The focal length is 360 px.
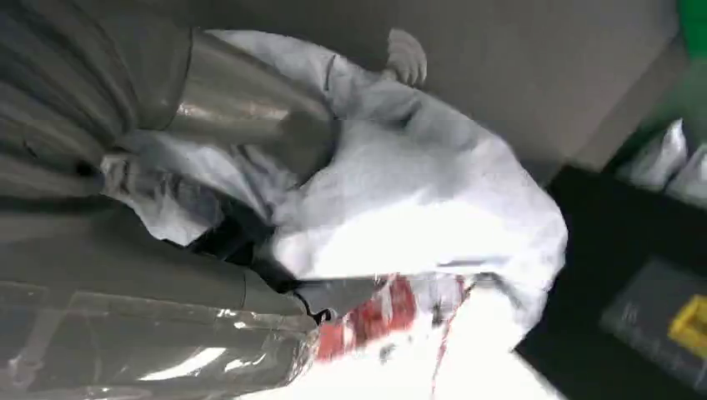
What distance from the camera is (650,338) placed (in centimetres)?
17.8

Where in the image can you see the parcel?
(418, 192)

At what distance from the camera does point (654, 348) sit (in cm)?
17.5

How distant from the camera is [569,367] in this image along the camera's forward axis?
0.645ft

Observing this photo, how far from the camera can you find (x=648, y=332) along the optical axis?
18.0cm

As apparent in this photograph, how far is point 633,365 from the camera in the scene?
178 mm

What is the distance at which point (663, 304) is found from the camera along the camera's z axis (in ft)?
0.595

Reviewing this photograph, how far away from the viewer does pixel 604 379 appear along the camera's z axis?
18.3 cm
